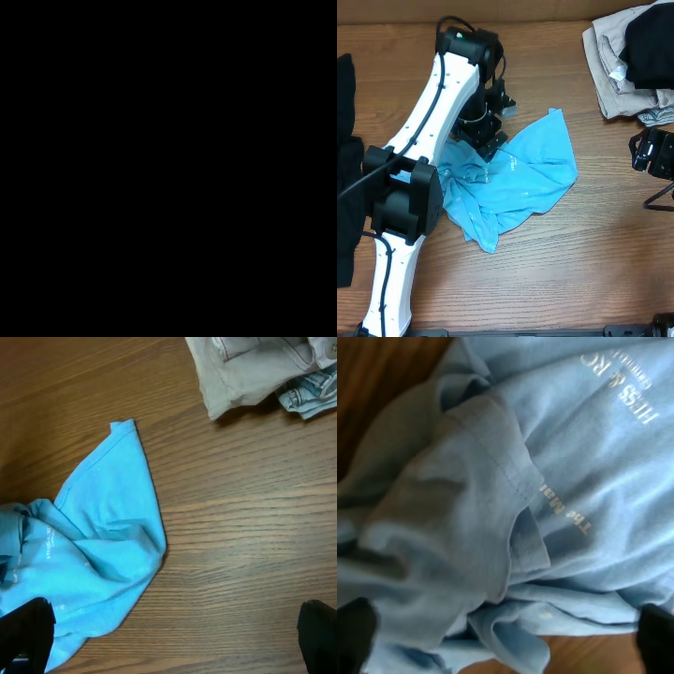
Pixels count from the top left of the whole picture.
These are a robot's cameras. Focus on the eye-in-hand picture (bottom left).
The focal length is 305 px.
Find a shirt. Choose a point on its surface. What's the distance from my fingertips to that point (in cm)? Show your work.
Where the fingertips would meet: at (174, 615), depth ≈ 9.5 cm
Shirt: at (74, 562), depth ≈ 34.3 cm
Ahead = object depth - fingertip depth = 34.3 - 9.5 = 24.8 cm
Right of the fingertips ≈ -11.3 cm
Down from the fingertips ≈ 3.1 cm
Total distance = sqrt(ahead^2 + right^2 + down^2) = sqrt(24.8^2 + (-11.3)^2 + 3.1^2) = 27.4 cm
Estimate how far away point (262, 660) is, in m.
0.296
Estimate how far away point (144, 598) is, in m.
0.346
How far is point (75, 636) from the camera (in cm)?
35.0
